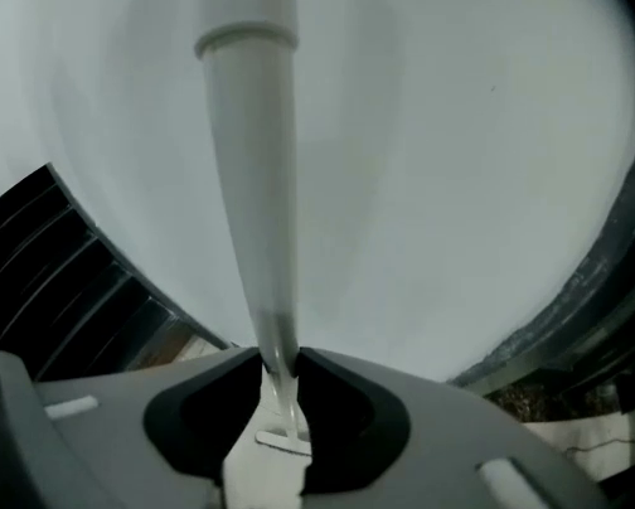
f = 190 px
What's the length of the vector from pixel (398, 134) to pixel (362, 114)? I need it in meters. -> Roughly 0.024 m in a straight line.
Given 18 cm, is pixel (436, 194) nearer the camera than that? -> yes
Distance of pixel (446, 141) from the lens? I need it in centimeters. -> Pixel (446, 141) sits about 9.4 cm away.
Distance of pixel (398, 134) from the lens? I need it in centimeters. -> The depth is 9.9 cm.
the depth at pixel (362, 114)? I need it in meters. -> Roughly 0.097 m.
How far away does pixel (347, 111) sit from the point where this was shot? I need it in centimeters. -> 9.8 cm from the camera.
